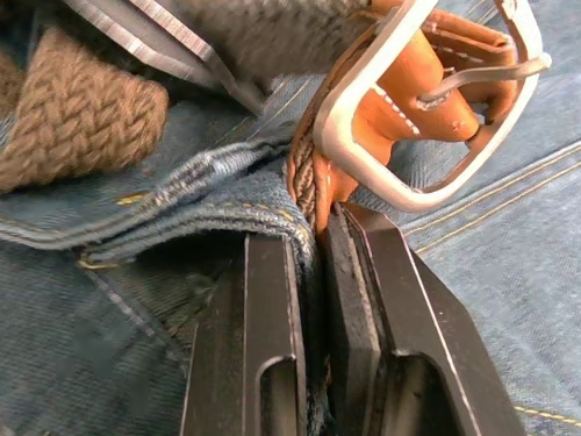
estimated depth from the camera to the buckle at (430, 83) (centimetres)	9.1
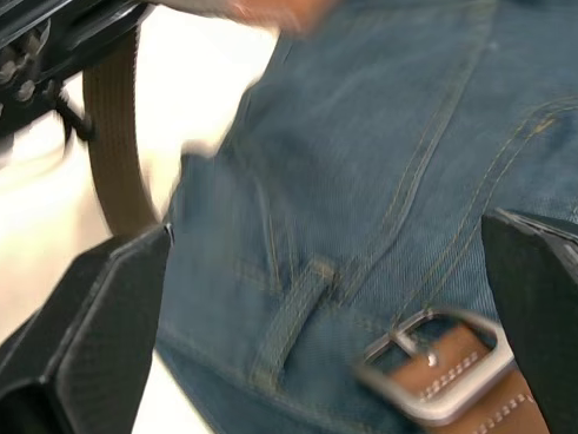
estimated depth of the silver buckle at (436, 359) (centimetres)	14.0
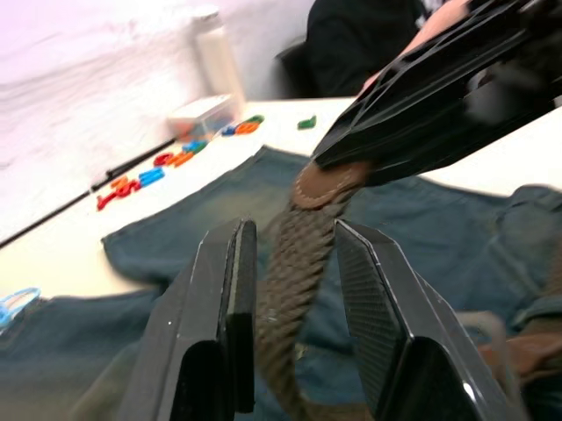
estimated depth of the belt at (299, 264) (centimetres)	11.2
